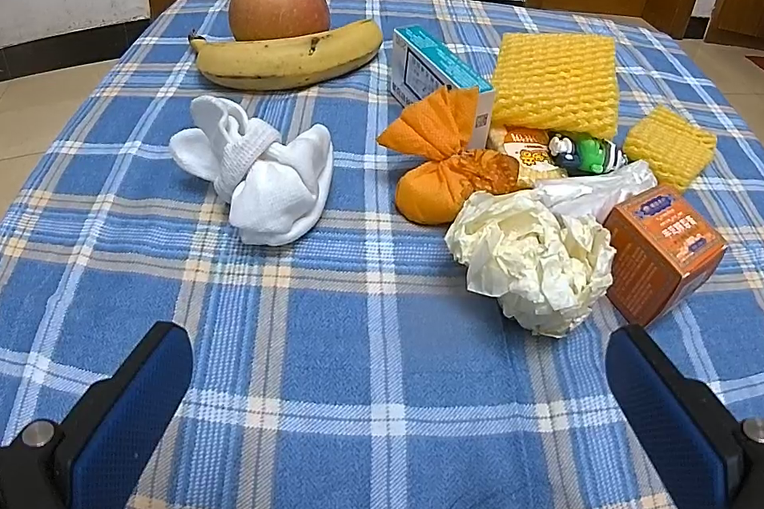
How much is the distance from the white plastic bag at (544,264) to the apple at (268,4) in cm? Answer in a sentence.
The distance of the white plastic bag at (544,264) from the apple at (268,4) is about 26.0 cm.
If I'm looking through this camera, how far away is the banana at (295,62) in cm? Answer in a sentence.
Seen from the camera, the banana at (295,62) lies at a depth of 31.4 cm.
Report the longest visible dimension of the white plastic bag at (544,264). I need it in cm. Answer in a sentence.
The object referred to as the white plastic bag at (544,264) is roughly 6.8 cm long.
